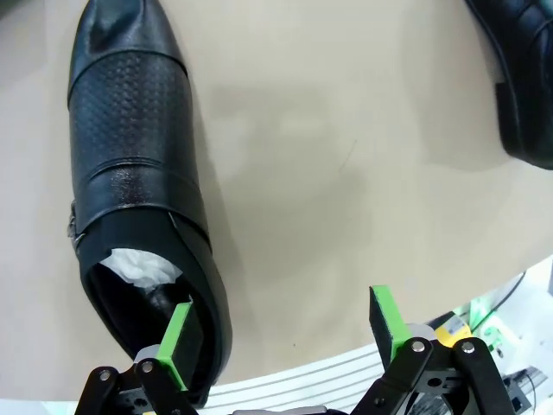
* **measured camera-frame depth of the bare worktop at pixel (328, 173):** 9.0 inches.
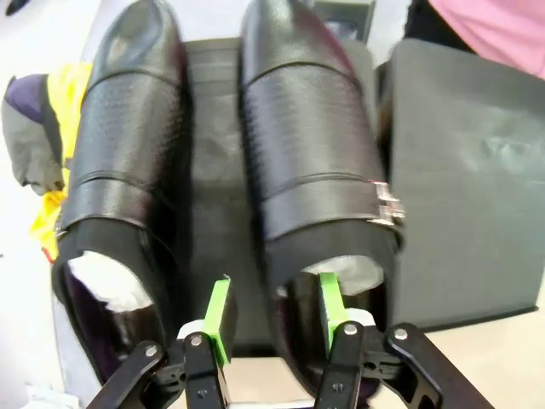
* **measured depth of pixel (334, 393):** 2.9 inches.
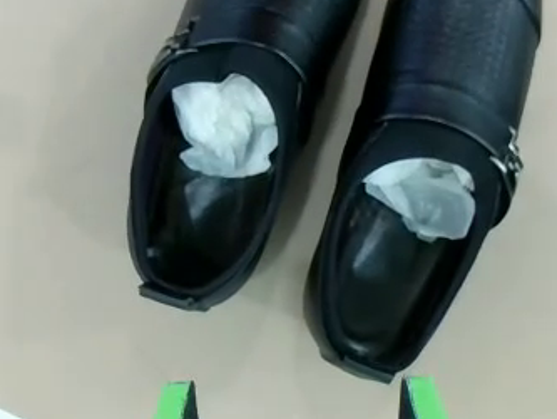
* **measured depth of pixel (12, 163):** 14.1 inches.
